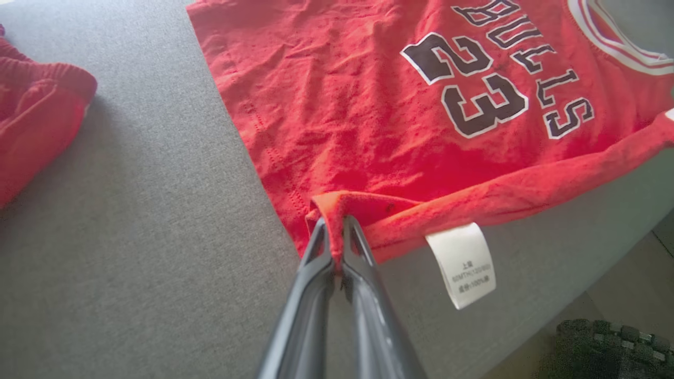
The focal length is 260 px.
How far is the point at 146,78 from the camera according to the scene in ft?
0.61

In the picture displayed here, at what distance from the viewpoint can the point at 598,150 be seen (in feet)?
0.66

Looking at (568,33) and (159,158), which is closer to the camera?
(159,158)

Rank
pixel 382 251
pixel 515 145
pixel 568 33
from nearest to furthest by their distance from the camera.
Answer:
pixel 382 251, pixel 515 145, pixel 568 33

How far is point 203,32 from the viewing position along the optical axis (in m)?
0.20

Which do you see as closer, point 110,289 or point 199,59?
point 110,289

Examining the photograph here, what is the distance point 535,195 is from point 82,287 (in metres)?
0.24

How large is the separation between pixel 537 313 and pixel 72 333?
28.2cm

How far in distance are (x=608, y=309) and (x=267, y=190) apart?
693mm

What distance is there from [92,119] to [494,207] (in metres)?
0.25

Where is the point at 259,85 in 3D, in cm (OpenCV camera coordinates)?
(-5.4, -7.0, 18.6)

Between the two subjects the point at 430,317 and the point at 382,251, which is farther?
the point at 430,317

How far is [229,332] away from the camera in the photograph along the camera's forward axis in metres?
0.14

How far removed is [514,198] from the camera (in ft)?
0.41

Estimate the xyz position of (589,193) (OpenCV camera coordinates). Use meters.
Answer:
(0.202, 0.009, 0.196)

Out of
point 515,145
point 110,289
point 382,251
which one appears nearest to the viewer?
point 382,251

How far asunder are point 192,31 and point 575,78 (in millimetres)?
337

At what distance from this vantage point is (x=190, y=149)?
6.52 inches

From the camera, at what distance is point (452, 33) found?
218 mm

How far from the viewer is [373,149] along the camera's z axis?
0.17 metres

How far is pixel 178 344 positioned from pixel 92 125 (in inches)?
5.97

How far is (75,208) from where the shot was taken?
0.480 ft

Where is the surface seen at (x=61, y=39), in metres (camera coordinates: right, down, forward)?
(-0.229, -0.120, 0.200)
